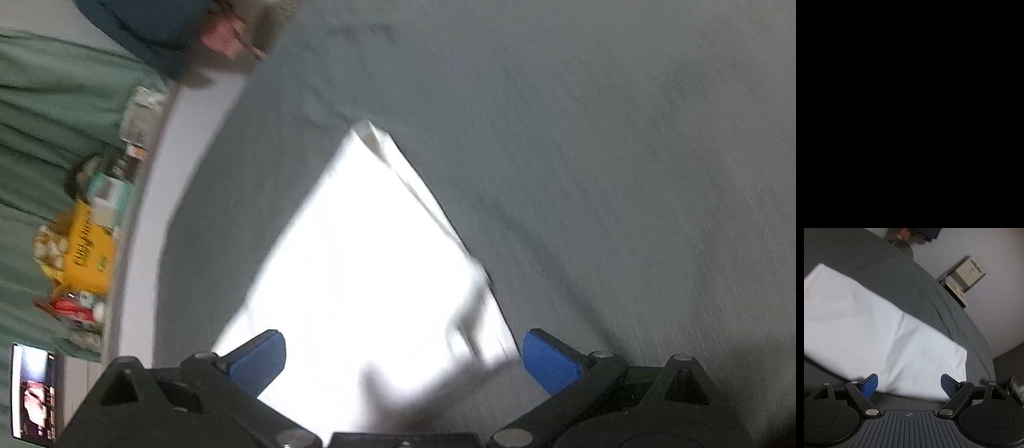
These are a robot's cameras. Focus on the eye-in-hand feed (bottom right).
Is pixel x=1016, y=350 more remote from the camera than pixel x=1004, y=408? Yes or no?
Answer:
yes
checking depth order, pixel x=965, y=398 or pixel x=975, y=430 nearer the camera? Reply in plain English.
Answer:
That would be pixel x=975, y=430.
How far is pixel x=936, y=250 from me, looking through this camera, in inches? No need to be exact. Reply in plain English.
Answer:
Roughly 56 in.
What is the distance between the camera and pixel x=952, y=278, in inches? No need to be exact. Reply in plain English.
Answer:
63 in from the camera.
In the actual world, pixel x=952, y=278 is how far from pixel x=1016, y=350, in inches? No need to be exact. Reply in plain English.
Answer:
Around 80 in.
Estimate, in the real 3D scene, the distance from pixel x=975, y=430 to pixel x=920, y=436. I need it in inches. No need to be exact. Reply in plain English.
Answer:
Close to 1 in.
